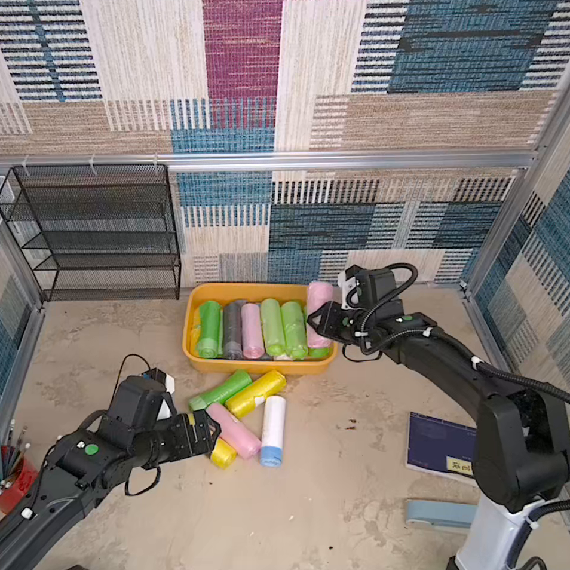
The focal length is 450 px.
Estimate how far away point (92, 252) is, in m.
1.17
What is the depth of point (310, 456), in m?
0.92
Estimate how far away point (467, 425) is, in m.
0.97
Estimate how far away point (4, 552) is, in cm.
44.5
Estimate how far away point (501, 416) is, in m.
0.50
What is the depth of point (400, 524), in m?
0.85
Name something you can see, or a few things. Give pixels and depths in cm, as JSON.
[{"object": "grey roll", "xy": [233, 310], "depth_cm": 107.9}, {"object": "dark green roll", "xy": [210, 311], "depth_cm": 108.7}, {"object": "pink roll", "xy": [253, 337], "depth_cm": 103.7}, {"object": "large yellow bag roll", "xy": [195, 315], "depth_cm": 111.3}, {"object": "black mesh shelf rack", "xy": [86, 230], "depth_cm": 111.6}, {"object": "yellow roll near box", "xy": [269, 383], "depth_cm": 100.4}]
